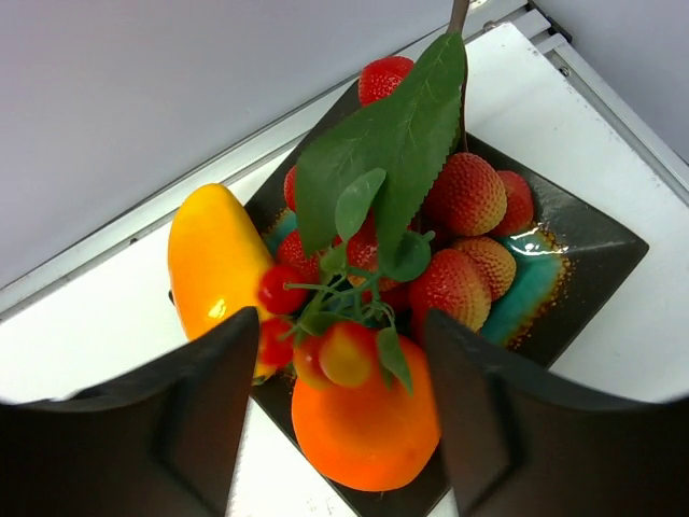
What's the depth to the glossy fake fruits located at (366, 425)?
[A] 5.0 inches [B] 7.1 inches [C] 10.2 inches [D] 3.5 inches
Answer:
B
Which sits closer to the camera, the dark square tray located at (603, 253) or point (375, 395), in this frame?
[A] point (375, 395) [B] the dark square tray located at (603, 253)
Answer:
A
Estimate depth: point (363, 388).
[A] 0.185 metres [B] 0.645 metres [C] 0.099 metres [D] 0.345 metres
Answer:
A
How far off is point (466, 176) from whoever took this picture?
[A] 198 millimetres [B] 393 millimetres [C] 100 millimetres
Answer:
A
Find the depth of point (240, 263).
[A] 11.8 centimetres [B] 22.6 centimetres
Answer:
B
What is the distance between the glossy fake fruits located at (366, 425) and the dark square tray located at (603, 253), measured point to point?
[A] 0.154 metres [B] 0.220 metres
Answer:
A
